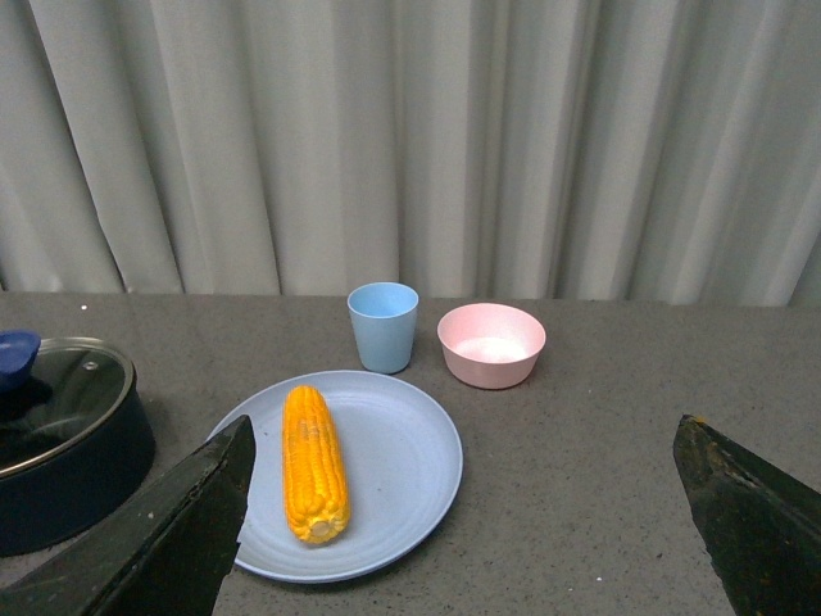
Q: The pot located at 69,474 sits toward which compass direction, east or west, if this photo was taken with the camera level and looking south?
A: East
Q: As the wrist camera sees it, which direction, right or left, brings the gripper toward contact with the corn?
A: Left
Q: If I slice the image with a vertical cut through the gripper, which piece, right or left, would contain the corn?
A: Left
